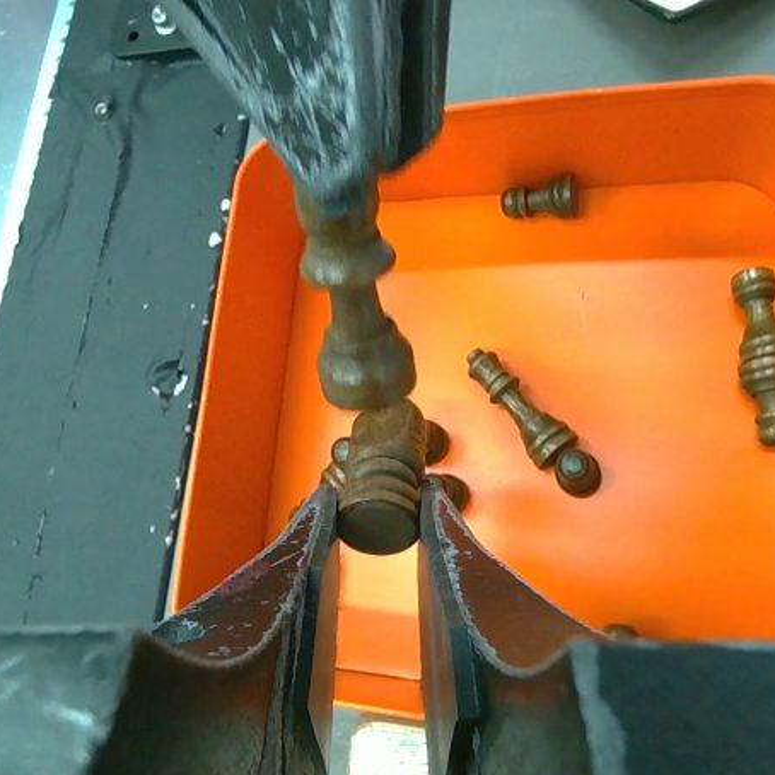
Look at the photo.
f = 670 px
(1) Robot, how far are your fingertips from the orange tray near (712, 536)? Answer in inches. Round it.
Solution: 5 inches
